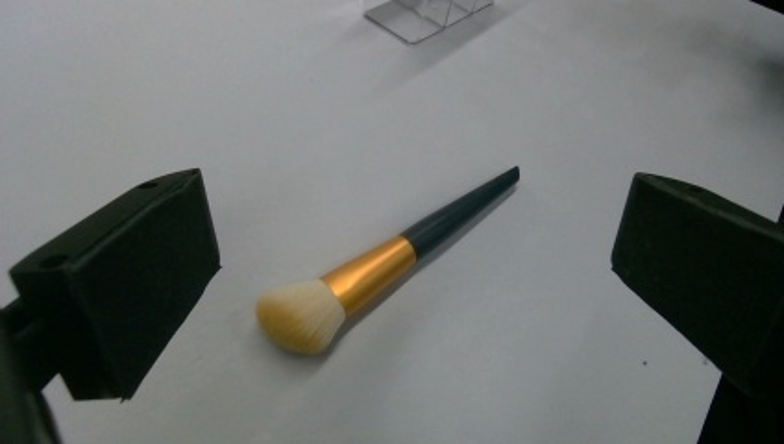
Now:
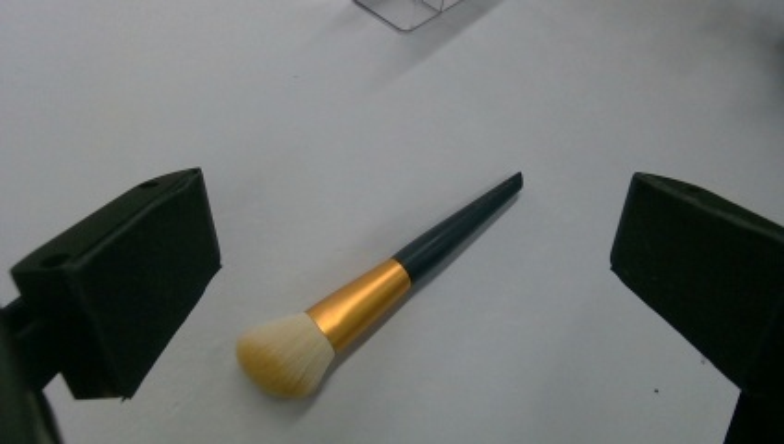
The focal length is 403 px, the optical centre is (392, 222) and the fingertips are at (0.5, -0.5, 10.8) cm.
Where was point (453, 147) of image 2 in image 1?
[455, 143]
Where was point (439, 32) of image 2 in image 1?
[443, 45]
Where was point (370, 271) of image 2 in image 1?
[378, 246]
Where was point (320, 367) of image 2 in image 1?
[332, 326]
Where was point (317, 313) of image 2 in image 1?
[330, 280]
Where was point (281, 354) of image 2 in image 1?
[298, 310]
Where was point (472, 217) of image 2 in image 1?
[472, 203]
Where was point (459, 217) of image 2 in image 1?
[460, 203]
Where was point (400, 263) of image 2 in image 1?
[407, 239]
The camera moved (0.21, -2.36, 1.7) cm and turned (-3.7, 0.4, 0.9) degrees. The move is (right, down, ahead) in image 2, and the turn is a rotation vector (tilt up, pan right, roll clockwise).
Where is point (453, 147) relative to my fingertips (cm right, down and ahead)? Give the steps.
Match in image 1: (455, 143)
Lens distortion: small
Corrected for the turn = (455, 143) rotated by (3.7, -0.4, -0.9) degrees = (452, 115)
Parallax in y = 115 - 147 = -32 px
Pixels from centre = 115 - 222 = -107 px
Depth = (focal length * move down - pixels from centre * move ahead) / parallax = (403 * (-2.36) - (-107) * 1.7) / (-32) = (-951.08 - (-181.9)) / (-32) = -769.18 / (-32) = 24.0 cm
Right of the camera = (x - centre x) * depth / focal length = (453 - 392) * 24.0 / 403 = 3.6 cm
Down from the camera = (y - centre y) * depth / focal length = (147 - 222) * 24.0 / 403 = -4.5 cm
From the fingertips = (right, down, depth) - fingertips = (3.6, -4.5, 24.0) - (0.5, -0.5, 10.8) = (3.1, -4.0, 13.2) cm
Between the fingers? no
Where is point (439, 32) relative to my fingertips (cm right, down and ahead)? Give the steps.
Match in image 1: (443, 45)
Lens distortion: small
Corrected for the turn = (443, 45) rotated by (3.7, -0.4, -0.9) degrees = (439, 12)
Parallax in y = 12 - 32 = -20 px
Pixels from centre = 12 - 222 = -210 px
Depth = (focal length * move down - pixels from centre * move ahead) / parallax = (403 * (-2.36) - (-210) * 1.7) / (-20) = (-951.08 - (-357)) / (-20) = -594.08 / (-20) = 29.7 cm
Right of the camera = (x - centre x) * depth / focal length = (439 - 392) * 29.7 / 403 = 3.5 cm
Down from the camera = (y - centre y) * depth / focal length = (32 - 222) * 29.7 / 403 = -14.0 cm
From the fingertips = (right, down, depth) - fingertips = (3.5, -14.0, 29.7) - (0.5, -0.5, 10.8) = (3.0, -13.5, 18.9) cm
Between the fingers? no
